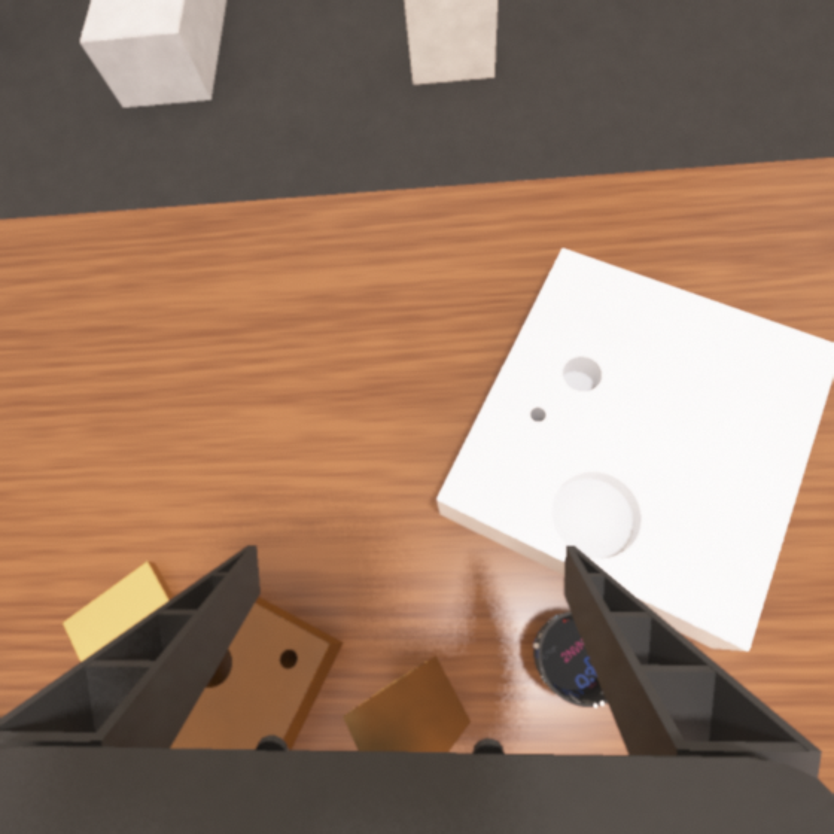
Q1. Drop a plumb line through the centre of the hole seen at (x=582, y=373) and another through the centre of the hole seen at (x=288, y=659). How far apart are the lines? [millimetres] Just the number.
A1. 240

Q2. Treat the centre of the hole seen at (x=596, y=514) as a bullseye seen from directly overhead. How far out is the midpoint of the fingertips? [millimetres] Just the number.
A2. 101

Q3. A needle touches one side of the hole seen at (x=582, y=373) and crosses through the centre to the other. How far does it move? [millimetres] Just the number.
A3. 25

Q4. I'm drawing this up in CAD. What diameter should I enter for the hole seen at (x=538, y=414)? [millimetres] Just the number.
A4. 10

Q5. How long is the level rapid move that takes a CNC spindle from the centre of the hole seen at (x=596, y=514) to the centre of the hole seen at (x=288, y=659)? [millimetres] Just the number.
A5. 190

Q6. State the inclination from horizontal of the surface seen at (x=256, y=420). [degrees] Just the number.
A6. 0

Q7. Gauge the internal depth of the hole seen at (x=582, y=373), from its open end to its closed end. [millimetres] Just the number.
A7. 23

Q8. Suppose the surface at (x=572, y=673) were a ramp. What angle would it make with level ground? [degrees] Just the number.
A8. 0

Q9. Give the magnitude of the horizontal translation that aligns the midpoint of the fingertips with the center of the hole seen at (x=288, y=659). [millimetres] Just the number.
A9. 90

